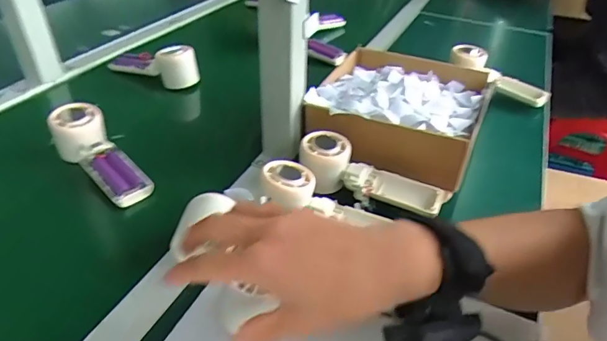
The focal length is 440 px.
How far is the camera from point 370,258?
0.260 meters

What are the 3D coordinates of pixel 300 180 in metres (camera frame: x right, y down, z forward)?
(-0.003, 0.010, 0.441)

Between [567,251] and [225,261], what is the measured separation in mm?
251

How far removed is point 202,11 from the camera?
3.178 ft

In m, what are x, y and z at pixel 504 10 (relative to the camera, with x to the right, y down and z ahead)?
(0.663, -0.528, 1.447)

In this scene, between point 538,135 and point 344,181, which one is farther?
point 538,135

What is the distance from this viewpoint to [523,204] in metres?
0.734

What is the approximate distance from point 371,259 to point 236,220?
92 mm

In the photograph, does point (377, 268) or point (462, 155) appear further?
point (462, 155)

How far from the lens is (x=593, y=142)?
5.707 feet

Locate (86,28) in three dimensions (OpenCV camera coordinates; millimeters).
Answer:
(-696, -457, 1408)

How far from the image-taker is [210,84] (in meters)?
1.081

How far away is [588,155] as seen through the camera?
176.9 centimetres

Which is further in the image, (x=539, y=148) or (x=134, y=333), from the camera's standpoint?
(x=539, y=148)

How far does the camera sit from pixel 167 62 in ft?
2.309

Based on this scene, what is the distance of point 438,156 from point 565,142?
146.8 centimetres

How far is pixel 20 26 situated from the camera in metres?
0.659

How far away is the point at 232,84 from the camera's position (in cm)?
105.3

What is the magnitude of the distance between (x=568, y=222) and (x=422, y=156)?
0.199m

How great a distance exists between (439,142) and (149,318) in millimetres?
343

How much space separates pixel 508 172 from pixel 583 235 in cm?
38.9

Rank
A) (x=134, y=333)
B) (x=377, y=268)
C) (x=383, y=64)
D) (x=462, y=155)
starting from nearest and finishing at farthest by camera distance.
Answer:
(x=377, y=268) → (x=134, y=333) → (x=462, y=155) → (x=383, y=64)

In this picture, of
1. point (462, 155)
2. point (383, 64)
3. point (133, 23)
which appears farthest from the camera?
point (133, 23)
